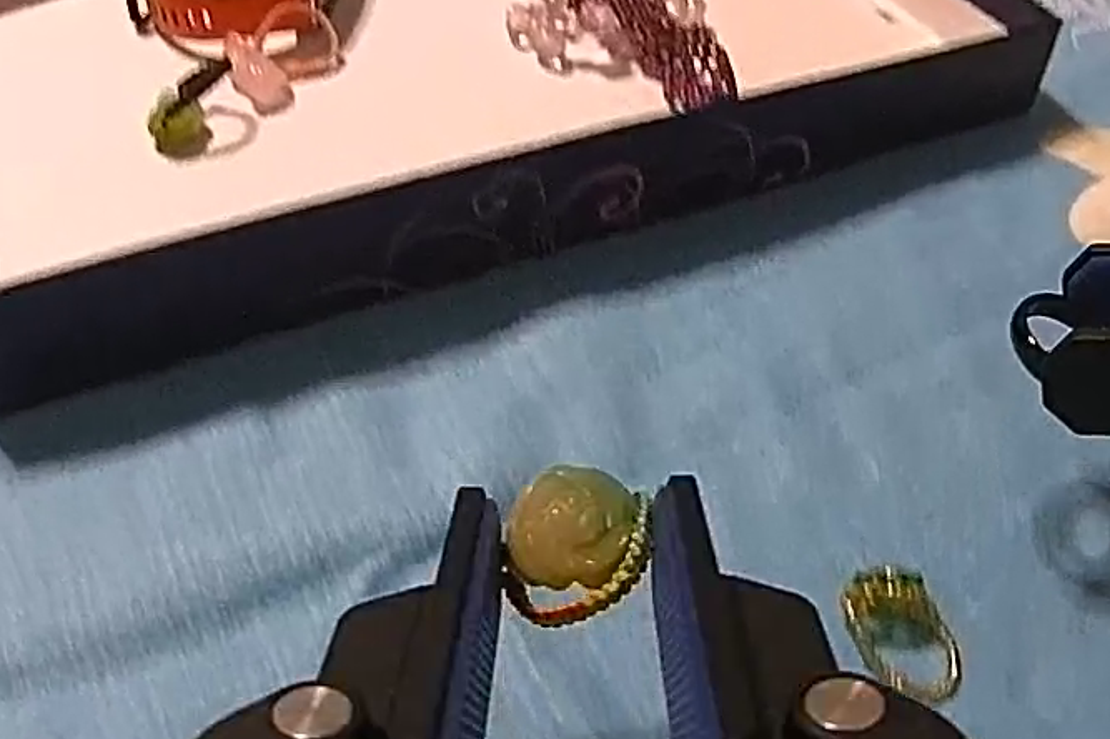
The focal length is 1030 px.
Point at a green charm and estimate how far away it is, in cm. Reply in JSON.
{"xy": [573, 528], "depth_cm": 12.1}
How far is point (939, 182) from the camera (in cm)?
26.0
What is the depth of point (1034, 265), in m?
0.239
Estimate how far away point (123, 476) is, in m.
0.175
